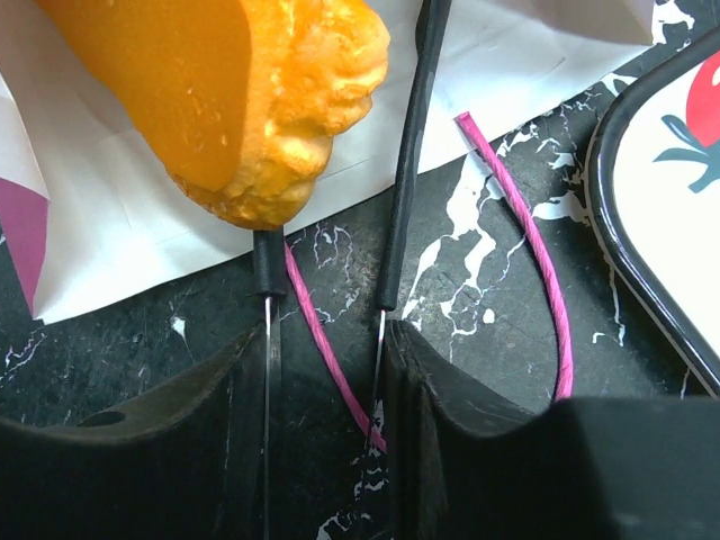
> depth from camera for the spot at pixel column 665, row 30
I need it in m.
The distance between the lens and the spot at pixel column 665, row 30 is 0.175 m.
> From this vantage point, how far off is the spot at pixel column 698, row 194? I need it in m.
The distance from the camera to the spot at pixel column 698, row 194 comes out to 0.160 m.
> From the camera, how far is the spot at pixel column 351, row 479? I need it in m.
The z-distance from the camera to the spot at pixel column 351, row 479 is 0.145 m.
